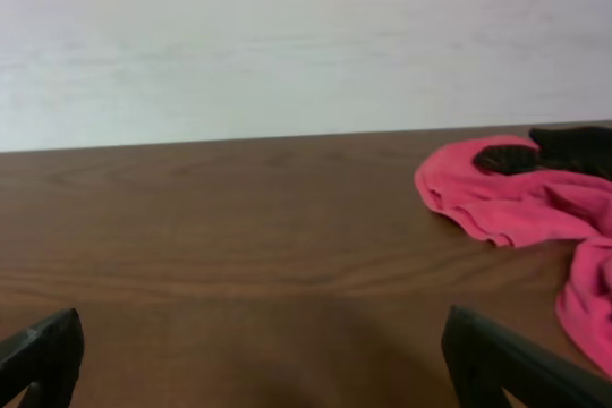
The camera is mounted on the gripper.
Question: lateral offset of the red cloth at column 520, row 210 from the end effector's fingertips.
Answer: 10.7 in to the right

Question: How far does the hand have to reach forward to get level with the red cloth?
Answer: roughly 10.7 in

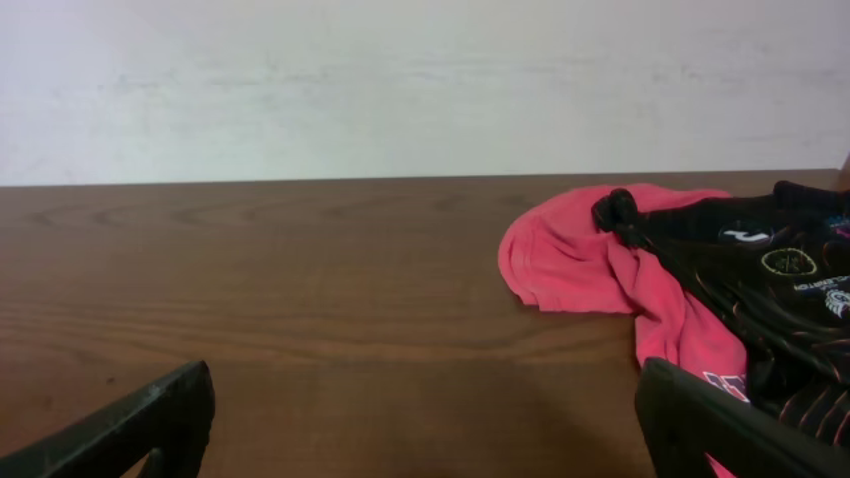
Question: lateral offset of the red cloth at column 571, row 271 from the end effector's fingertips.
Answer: 5.4 in to the right

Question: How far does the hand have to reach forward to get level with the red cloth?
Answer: roughly 10.9 in

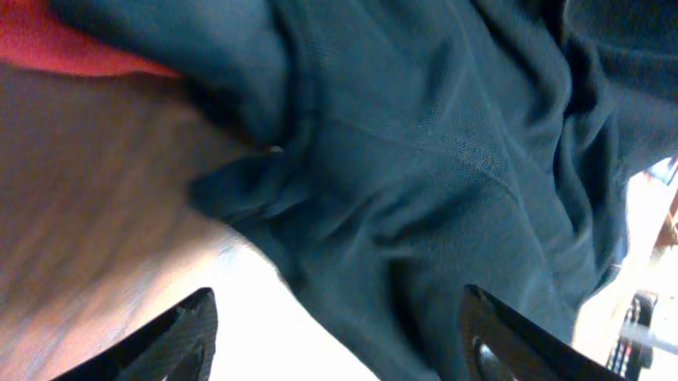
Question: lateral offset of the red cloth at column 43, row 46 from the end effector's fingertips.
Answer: 3.2 in to the left

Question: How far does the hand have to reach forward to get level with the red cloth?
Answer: roughly 1.2 in

